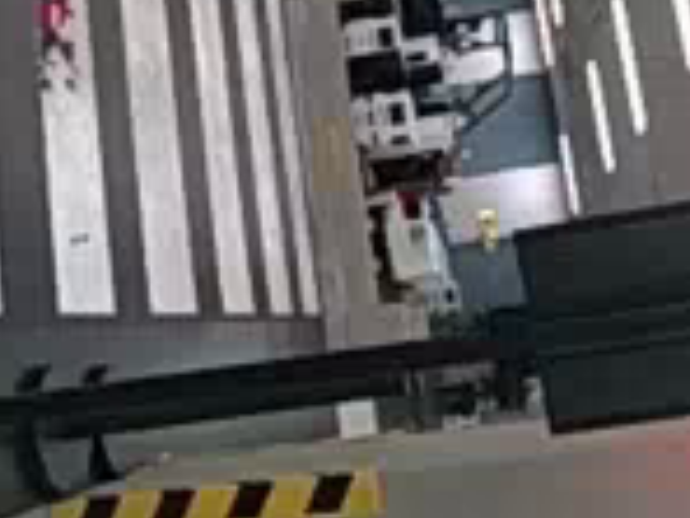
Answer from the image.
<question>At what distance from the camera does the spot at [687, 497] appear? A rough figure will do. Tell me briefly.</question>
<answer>About 7 ft from the camera.</answer>
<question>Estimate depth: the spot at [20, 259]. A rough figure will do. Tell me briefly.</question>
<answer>The spot at [20, 259] sits about 8 ft away.</answer>
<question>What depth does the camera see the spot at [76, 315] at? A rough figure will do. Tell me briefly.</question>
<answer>Close to 9 ft.</answer>
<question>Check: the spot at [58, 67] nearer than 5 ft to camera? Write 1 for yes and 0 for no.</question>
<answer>0</answer>
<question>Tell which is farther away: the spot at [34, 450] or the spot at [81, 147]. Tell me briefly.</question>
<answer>Probably the spot at [81, 147].</answer>
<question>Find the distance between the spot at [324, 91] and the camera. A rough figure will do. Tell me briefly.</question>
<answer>23 ft, roughly.</answer>
